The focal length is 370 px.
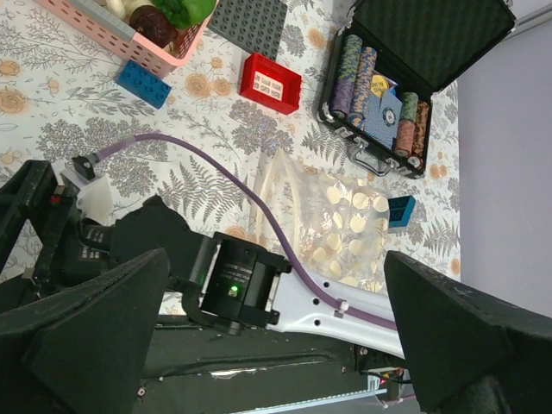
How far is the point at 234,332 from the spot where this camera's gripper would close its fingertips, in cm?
20.1

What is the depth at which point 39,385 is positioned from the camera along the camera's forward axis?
0.07 meters

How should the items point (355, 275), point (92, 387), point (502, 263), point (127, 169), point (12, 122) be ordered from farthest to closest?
point (502, 263) > point (355, 275) > point (127, 169) > point (12, 122) > point (92, 387)

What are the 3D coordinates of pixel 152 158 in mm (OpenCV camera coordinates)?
(-169, -67, 510)

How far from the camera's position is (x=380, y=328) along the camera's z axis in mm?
325

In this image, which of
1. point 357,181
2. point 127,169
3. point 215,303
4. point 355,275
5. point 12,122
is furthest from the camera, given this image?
point 357,181

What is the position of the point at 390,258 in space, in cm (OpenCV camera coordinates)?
(4.3, 1.9, 14.0)

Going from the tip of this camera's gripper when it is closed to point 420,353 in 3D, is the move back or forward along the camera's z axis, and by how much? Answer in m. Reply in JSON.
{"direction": "back", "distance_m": 0.040}

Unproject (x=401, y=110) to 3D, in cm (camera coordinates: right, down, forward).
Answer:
(27.2, -20.8, 79.8)

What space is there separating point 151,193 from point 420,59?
2.108 feet

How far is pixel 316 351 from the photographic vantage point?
626mm

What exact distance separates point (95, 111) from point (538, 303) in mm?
938

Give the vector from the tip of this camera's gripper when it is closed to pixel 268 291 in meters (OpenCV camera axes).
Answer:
(-0.006, 0.054, 0.179)

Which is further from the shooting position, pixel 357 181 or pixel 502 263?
pixel 502 263

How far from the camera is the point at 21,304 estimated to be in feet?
1.11

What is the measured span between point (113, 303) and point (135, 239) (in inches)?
6.54

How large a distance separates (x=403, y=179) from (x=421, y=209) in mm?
87

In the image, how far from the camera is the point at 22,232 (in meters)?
0.42

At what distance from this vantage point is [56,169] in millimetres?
442

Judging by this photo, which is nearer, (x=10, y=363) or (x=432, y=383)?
(x=10, y=363)

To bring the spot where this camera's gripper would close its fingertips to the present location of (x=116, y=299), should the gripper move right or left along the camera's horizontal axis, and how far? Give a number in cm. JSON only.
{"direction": "left", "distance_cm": 4.4}

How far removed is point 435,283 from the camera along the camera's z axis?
10.2 centimetres

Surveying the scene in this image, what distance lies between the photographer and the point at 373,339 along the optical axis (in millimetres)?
324

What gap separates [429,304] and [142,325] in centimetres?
9.0

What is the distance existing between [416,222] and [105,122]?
656mm

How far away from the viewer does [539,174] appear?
84.2 centimetres

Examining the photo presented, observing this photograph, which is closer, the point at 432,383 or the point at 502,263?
the point at 432,383
